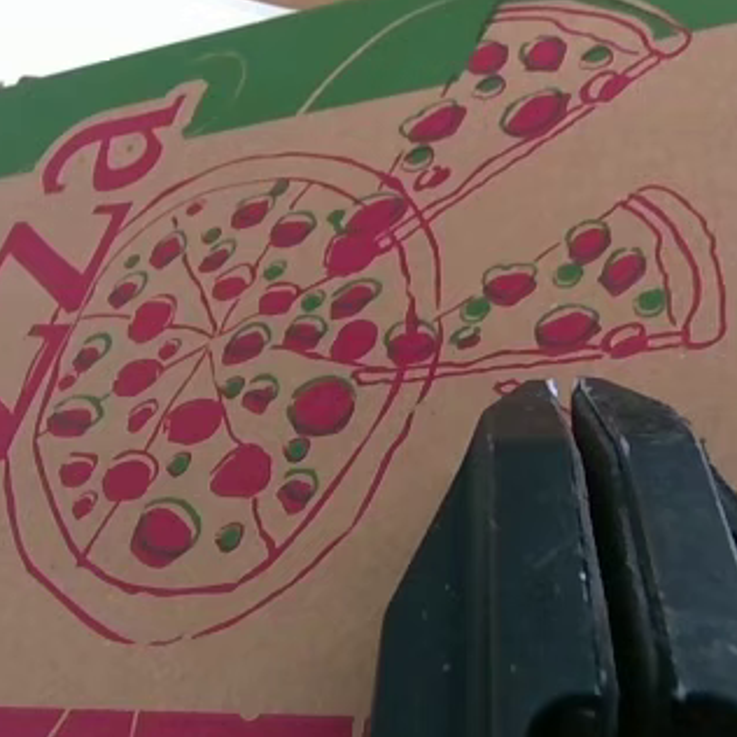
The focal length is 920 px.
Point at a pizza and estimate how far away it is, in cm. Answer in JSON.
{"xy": [206, 420], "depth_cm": 13.7}
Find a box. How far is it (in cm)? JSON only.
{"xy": [92, 490], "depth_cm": 13.7}
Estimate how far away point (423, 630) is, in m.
0.06
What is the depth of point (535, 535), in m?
0.07
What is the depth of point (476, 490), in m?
0.07
